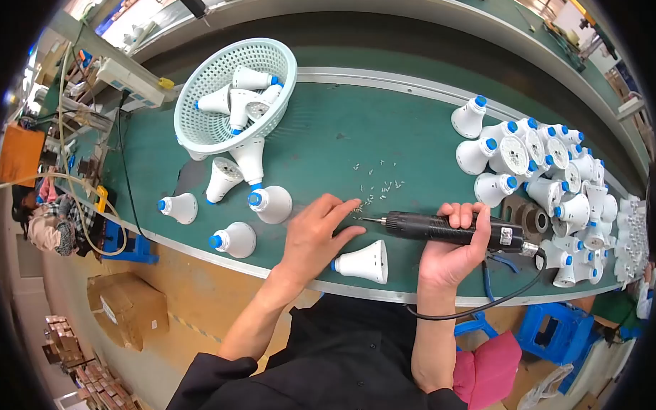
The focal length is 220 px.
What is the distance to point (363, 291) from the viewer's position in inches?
13.33

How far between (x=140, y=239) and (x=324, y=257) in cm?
147.1

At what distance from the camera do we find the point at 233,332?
30.0 cm

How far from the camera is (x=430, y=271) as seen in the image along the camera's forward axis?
25.6 cm

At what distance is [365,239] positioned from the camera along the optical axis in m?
0.35

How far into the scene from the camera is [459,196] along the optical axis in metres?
0.34

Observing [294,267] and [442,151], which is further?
[442,151]

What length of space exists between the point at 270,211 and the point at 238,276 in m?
1.03

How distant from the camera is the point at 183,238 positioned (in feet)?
1.30

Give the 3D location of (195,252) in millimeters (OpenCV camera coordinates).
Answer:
(-266, 92, 375)

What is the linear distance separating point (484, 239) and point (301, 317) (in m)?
0.38

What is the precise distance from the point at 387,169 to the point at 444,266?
18.5 cm

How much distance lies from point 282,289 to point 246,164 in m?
0.21

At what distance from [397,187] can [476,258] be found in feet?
0.57

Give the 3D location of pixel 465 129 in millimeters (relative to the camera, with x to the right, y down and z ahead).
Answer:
(250, -139, 326)

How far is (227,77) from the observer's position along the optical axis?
384 millimetres

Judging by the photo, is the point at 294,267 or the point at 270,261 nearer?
the point at 294,267

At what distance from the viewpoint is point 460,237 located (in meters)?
0.24

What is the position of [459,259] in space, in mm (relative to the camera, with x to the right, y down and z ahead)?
(157, 64, 222)

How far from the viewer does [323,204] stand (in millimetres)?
302
